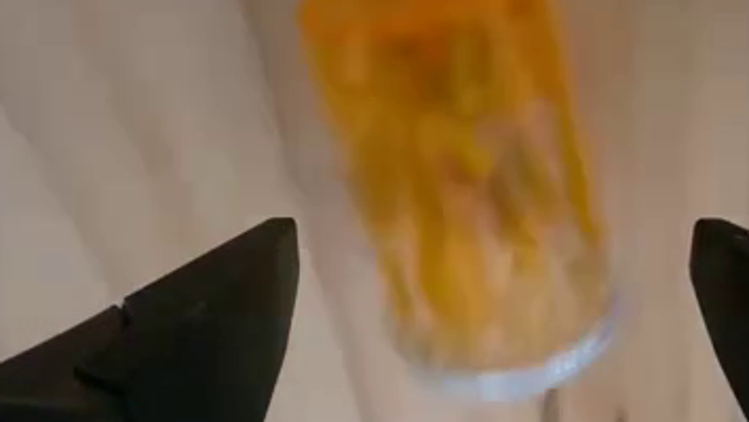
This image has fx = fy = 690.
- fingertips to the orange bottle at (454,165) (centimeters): 2.4
